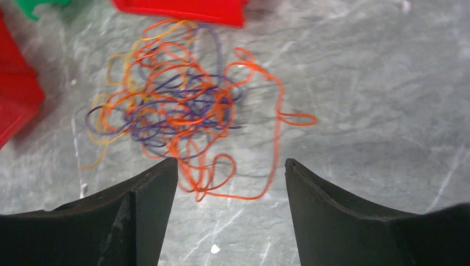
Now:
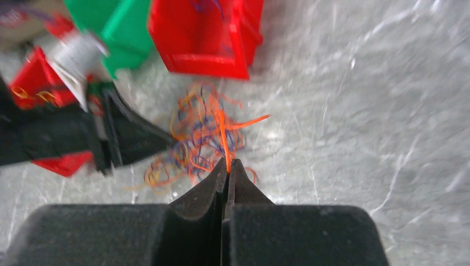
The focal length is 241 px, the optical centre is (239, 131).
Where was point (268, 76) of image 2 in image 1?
[271, 22]
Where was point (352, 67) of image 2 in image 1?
[404, 12]
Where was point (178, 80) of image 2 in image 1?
[133, 24]
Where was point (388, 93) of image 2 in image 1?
[456, 56]
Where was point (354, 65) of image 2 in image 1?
[408, 8]
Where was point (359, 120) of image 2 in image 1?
[405, 95]
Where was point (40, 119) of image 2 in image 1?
moved
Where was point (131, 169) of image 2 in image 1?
[75, 151]
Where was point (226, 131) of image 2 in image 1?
[207, 103]
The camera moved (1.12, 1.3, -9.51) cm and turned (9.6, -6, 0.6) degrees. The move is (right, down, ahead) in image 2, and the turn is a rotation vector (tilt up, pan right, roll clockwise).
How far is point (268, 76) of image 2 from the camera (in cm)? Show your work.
Same point in image 1: (271, 22)
Lens distortion: small
With the camera's turn undone = (271, 22) rotated by (-9.6, 6, -0.6) degrees = (294, 66)
Parallax in x = 294 - 268 = 26 px
Pixels from centre = 294 - 239 = 55 px
Depth = (focal length · move right - pixels from centre · move ahead) / parallax = (241 · 1.12 - 55 · (-9.51)) / 26 = (269.92 - (-523.05)) / 26 = 792.97 / 26 = 30.5 cm
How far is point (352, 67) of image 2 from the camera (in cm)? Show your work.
Same point in image 1: (404, 12)
Lens distortion: small
With the camera's turn undone = (404, 12) rotated by (-9.6, 6, -0.6) degrees = (430, 50)
Parallax in x = 430 - 352 = 78 px
Pixels from centre = 430 - 239 = 191 px
Depth = (focal length · move right - pixels from centre · move ahead) / parallax = (241 · 1.12 - 191 · (-9.51)) / 78 = (269.92 - (-1816.41)) / 78 = 2086.33 / 78 = 26.7 cm
